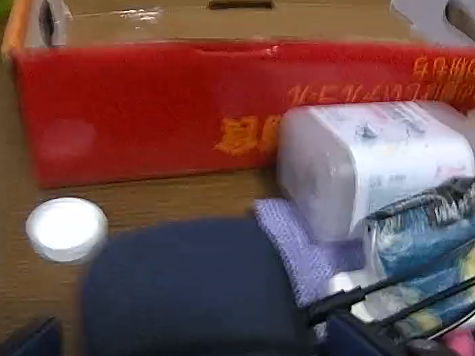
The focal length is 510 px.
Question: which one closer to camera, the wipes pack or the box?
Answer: wipes pack

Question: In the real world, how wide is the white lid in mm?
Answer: 35

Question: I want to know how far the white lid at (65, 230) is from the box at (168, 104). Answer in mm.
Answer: 69

